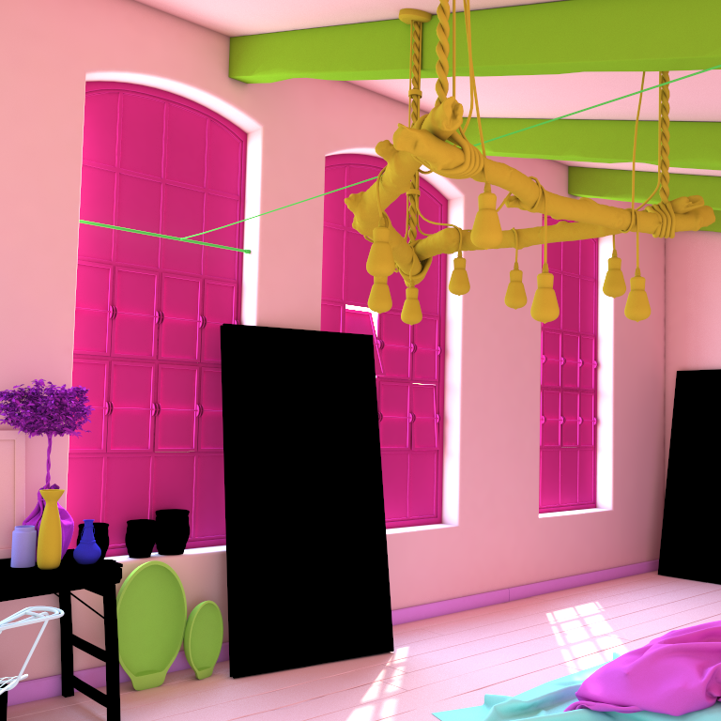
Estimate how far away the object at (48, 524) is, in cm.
413.3
